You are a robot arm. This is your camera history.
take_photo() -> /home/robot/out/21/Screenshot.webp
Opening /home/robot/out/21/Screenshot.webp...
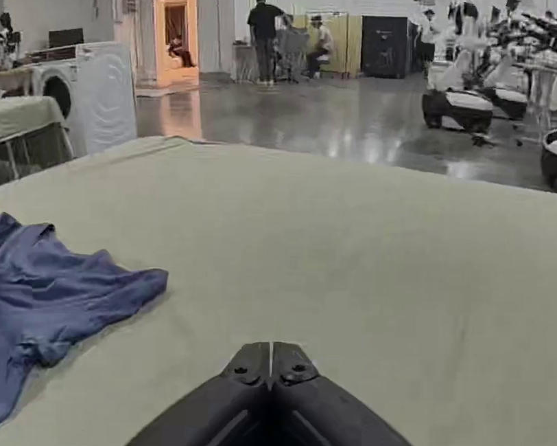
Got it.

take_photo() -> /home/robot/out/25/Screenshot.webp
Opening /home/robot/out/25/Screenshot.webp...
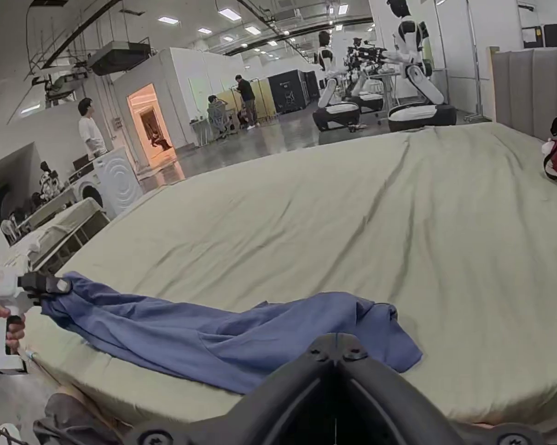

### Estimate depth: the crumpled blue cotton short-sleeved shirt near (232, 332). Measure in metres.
0.32

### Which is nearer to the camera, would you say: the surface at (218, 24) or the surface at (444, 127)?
surface at (444, 127)

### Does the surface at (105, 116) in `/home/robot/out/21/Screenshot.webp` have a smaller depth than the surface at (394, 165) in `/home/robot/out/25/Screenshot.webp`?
No

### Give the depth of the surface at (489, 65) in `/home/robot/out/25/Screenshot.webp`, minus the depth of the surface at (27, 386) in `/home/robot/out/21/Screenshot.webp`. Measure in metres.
0.44

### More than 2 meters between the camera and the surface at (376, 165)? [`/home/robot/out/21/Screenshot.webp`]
No

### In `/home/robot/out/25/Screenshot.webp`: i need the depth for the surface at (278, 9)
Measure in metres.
6.32

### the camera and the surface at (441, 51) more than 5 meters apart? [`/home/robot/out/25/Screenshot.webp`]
No

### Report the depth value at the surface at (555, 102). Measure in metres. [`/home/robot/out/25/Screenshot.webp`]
0.43

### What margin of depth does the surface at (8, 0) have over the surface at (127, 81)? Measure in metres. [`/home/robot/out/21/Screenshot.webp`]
2.30

